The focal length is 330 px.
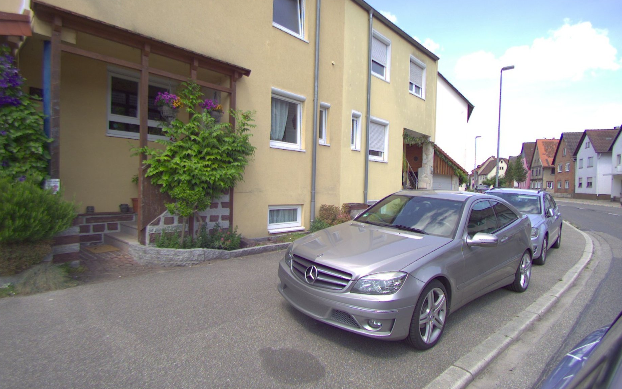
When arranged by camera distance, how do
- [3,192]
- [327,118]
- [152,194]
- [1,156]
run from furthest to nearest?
[327,118] > [152,194] > [1,156] > [3,192]

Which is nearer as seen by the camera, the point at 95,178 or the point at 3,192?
the point at 3,192

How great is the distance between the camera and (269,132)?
7.71 meters

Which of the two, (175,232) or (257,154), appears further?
(257,154)

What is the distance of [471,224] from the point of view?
392 cm

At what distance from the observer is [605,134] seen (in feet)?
149

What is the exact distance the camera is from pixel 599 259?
743cm

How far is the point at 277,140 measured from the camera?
9907 mm

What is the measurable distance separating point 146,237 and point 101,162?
6.65 ft

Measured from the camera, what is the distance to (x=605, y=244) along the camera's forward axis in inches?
385

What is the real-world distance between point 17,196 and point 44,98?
182cm

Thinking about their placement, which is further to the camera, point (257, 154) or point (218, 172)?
point (257, 154)

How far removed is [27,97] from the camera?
17.8 feet

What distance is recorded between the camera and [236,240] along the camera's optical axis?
6404mm

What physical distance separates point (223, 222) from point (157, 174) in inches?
62.8

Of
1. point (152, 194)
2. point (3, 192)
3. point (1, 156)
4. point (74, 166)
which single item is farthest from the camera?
point (74, 166)

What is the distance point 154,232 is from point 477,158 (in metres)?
47.5

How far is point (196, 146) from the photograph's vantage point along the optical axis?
587 cm

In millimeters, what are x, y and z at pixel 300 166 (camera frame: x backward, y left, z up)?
(-8546, 276, 697)

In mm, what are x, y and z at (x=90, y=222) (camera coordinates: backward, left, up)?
(-6232, 4128, -495)

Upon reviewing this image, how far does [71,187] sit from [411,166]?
13332 mm

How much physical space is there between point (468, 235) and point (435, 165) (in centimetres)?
1202

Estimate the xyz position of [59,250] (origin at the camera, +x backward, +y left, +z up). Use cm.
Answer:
(-458, 345, -74)
